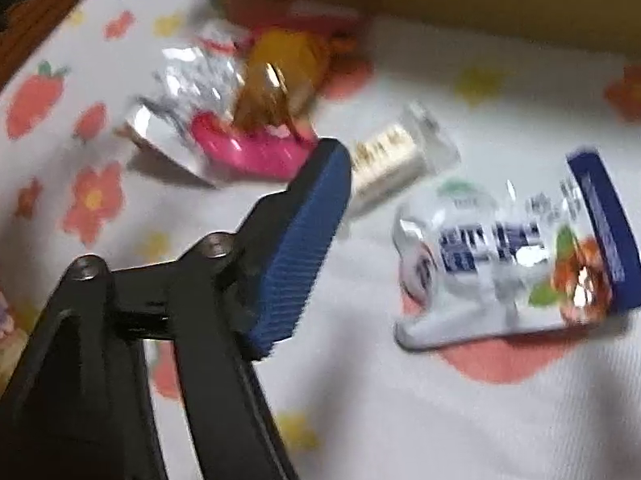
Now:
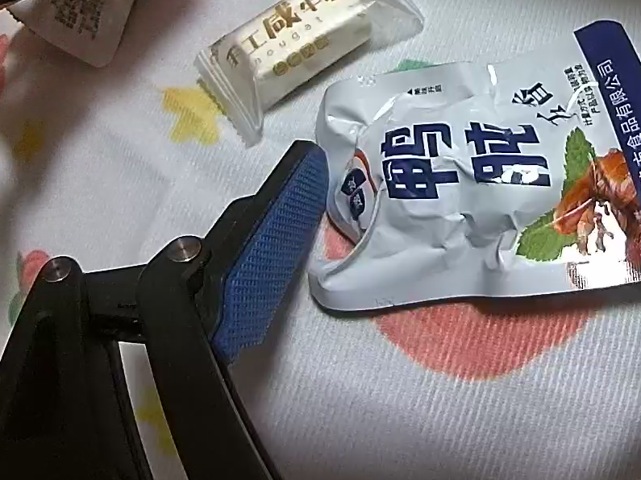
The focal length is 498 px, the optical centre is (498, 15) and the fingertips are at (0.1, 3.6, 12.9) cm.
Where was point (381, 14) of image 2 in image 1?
[430, 150]
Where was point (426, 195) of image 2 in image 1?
[469, 270]
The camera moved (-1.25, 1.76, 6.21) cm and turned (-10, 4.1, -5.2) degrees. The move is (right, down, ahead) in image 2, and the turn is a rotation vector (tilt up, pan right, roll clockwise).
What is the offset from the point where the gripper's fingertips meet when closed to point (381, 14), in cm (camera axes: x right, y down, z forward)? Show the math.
Match in image 1: (430, 150)
Lens distortion: too large to triangulate
Depth ≈ 13.8 cm
Right of the camera = (x - centre x) · depth / focal length = (381 - 498) · 13.8 / 498 = -3.2 cm
Down from the camera = (y - centre y) · depth / focal length = (14 - 15) · 13.8 / 498 = 0.0 cm
From the fingertips = (right, down, depth) - fingertips = (-3.2, 0.0, 13.8) - (0.1, 3.6, 12.9) = (-3.3, -3.6, 0.9) cm
Between the fingers? no
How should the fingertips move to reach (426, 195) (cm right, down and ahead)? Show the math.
Match in image 1: (469, 270)
Lens distortion: too large to triangulate
Depth ≈ 9.6 cm
Right of the camera ≈ -1.5 cm
Down from the camera ≈ 3.7 cm
From the fingertips = (right, down, depth) - fingertips = (-1.5, 3.7, 9.6) - (0.1, 3.6, 12.9) = (-1.6, 0.1, -3.3) cm
Between the fingers? maybe
